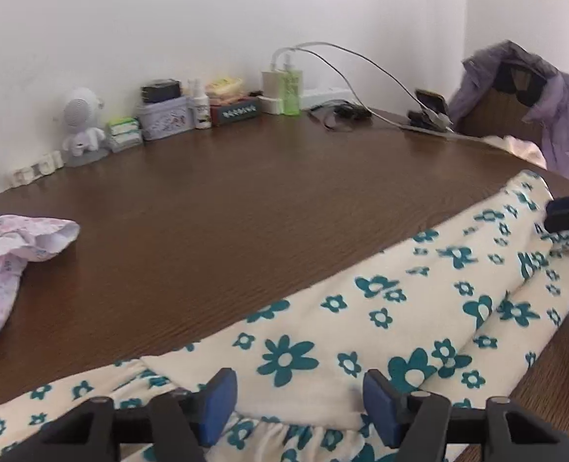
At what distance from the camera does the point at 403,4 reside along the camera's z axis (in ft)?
2.936

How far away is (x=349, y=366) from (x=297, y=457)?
0.051 m

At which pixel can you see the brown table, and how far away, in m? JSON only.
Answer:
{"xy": [252, 211], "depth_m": 0.347}

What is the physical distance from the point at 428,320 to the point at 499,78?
0.959 metres

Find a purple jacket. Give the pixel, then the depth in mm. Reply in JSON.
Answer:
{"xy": [561, 123], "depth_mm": 685}

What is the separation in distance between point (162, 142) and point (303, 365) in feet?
1.715

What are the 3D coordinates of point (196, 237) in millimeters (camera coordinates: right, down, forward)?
(-76, 5, 311)

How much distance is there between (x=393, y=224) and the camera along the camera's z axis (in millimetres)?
318

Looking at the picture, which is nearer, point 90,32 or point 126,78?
point 90,32

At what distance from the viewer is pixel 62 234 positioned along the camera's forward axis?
0.310m

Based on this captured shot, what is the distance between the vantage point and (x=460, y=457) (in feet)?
0.439

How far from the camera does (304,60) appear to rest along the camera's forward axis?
2.661ft

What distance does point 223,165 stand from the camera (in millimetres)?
460

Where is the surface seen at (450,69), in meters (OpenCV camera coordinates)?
(0.588, -0.615, 1.147)

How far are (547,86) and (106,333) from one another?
101.1cm

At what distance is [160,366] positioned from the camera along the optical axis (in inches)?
6.86

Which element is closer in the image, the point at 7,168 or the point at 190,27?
the point at 7,168

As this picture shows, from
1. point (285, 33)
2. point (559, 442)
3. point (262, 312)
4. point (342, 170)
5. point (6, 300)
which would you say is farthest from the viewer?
point (285, 33)

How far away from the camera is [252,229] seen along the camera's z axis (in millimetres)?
318
